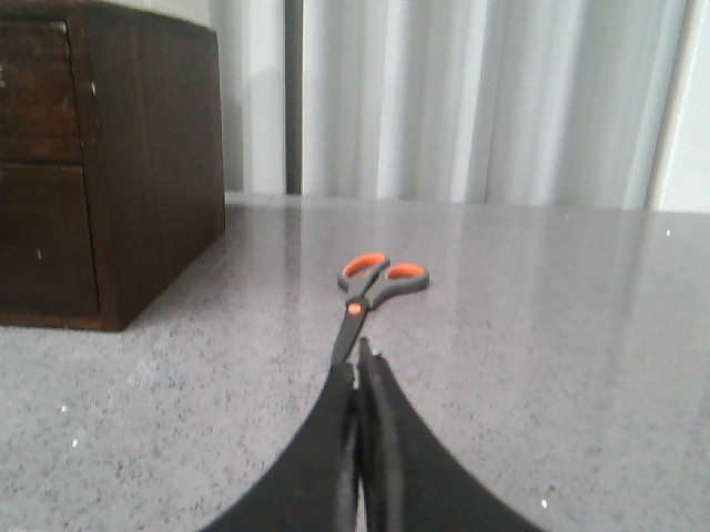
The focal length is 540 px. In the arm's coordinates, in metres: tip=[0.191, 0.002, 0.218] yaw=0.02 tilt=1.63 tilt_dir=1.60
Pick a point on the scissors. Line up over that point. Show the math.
Scissors: at (373, 289)
Where the gripper would land: below the picture
Error right in the picture ≈ 0.010 m
Error up in the picture ≈ 0.319 m
Picture right, in the arm's axes = (cos(yaw), sin(yaw)) = (cos(0.02), sin(0.02)) = (1.000, 0.020)
Picture up, in the arm's axes = (-sin(yaw), cos(yaw)) = (-0.020, 1.000)
Move = error right × picture right + error up × picture up = 0.010 × (1.000, 0.020) + 0.319 × (-0.020, 1.000) = (0.004, 0.319) m
New position = tip + move = (0.191, 0.002) + (0.004, 0.319) = (0.195, 0.321) m
Distance to move = √(0.004² + 0.319²) = 0.319 m
Lined up before the move (within 0.02 m)? 0.319 ≥ 0.02, so no
